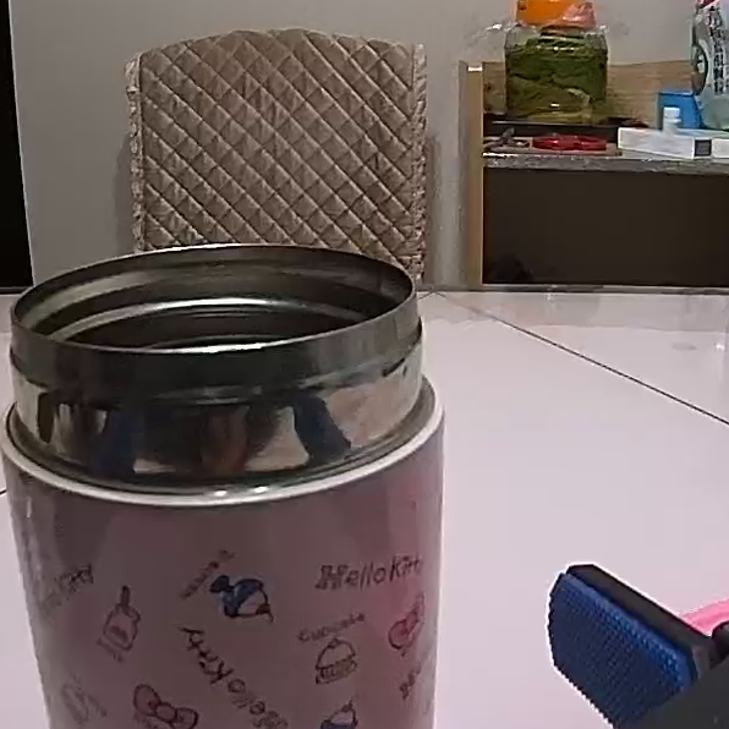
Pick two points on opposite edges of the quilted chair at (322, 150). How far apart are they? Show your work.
True size ≈ 41.9 cm
Edge pixels: (127, 132), (430, 161)
Size in the image = √((430 - 127)² + (161 - 132)²) = 304 px
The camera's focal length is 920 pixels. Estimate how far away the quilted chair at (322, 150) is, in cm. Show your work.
Depth = focal length · true size / size in the image = 920 · 41.9 / 304 = 126.8 cm
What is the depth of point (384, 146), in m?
1.207
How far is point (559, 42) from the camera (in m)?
1.093
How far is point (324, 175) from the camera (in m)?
1.223
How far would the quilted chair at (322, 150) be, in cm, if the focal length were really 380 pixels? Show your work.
Depth = focal length · true size / size in the image = 380 · 41.9 / 304 = 52.4 cm
